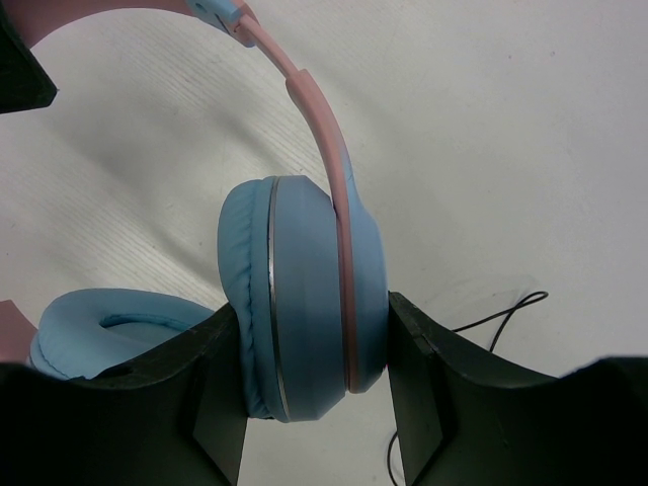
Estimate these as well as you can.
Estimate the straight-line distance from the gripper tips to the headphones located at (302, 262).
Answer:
That's about 3.8 centimetres.
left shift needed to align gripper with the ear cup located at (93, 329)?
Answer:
yes
